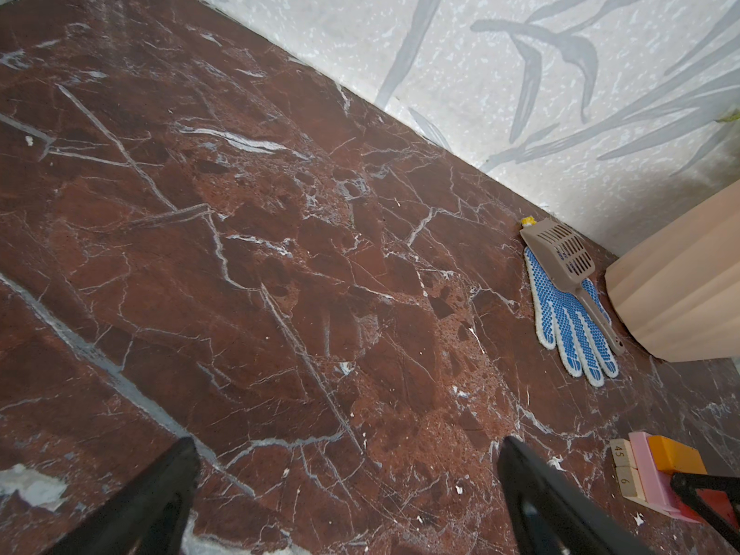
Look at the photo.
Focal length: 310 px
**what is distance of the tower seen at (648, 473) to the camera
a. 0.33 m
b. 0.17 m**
a

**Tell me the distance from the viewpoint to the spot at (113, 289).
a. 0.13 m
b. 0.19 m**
b

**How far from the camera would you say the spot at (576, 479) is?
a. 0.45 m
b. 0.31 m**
b

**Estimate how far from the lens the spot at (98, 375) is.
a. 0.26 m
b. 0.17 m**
b

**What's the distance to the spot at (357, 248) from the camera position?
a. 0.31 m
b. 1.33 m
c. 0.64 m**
a

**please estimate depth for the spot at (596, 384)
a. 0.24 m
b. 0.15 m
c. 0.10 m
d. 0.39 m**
d

